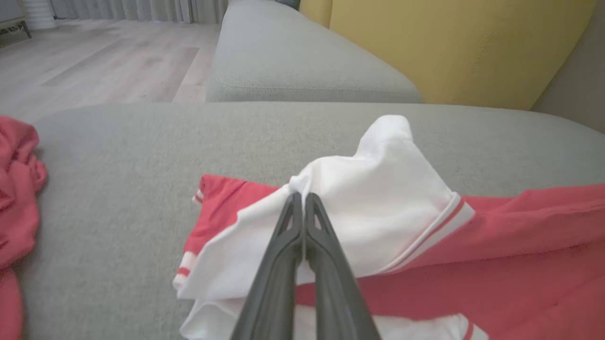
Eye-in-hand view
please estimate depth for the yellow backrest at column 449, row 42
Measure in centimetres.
57.2
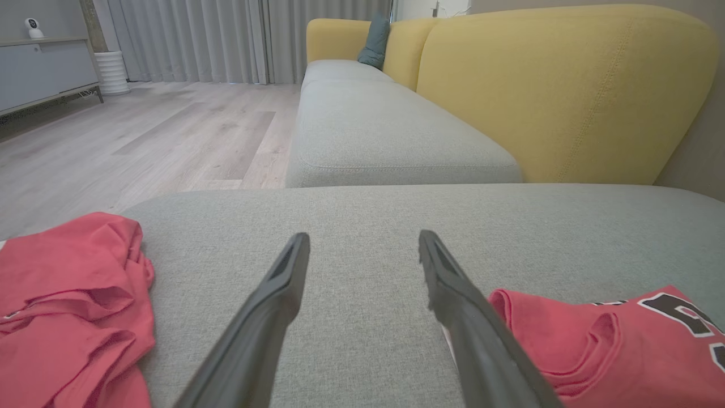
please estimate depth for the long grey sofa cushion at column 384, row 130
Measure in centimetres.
69.7
